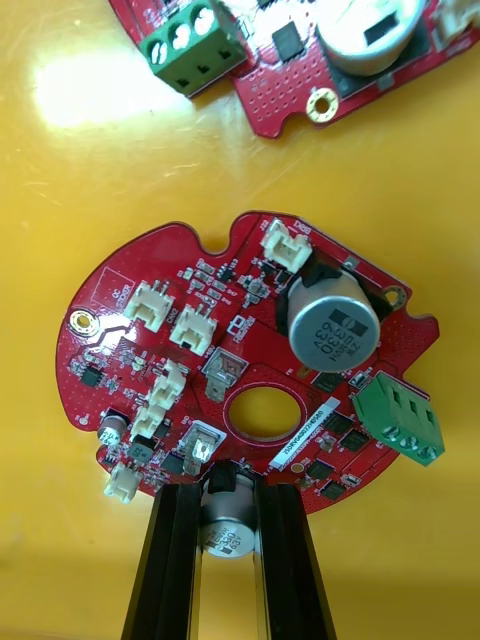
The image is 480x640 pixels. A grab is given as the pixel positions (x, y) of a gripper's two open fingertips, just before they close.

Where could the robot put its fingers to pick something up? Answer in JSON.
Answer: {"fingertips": [[359, 460], [443, 367]]}

